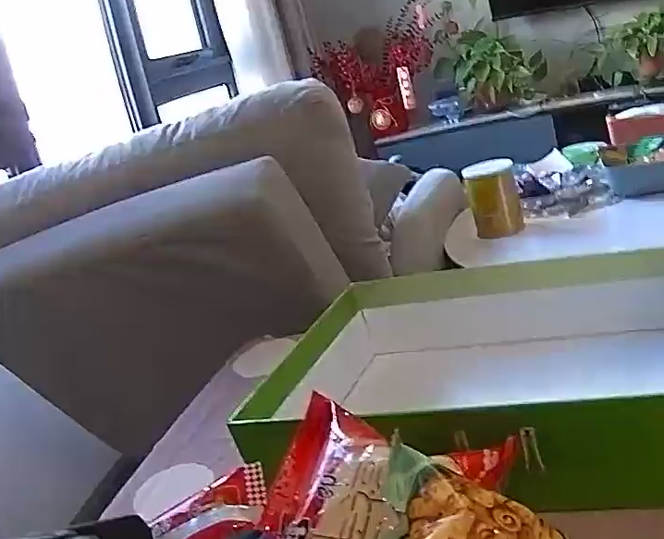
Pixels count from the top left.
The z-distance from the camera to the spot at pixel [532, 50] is 8.1 feet.
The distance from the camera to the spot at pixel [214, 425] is 1.8 feet.
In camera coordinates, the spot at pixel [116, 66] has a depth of 6.5 feet.
